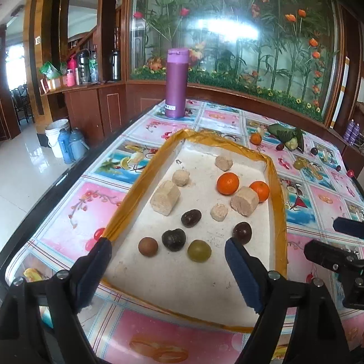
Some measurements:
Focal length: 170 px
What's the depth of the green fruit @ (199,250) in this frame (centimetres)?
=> I'd say 16.7 centimetres.
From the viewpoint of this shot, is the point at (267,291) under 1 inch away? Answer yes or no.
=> No.
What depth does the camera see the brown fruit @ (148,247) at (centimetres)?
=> It's about 16.6 centimetres away.
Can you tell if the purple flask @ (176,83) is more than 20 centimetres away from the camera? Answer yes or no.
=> Yes.
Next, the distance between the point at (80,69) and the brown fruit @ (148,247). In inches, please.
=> About 71.6 inches apart.
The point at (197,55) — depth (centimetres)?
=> Somewhere near 104.4 centimetres.
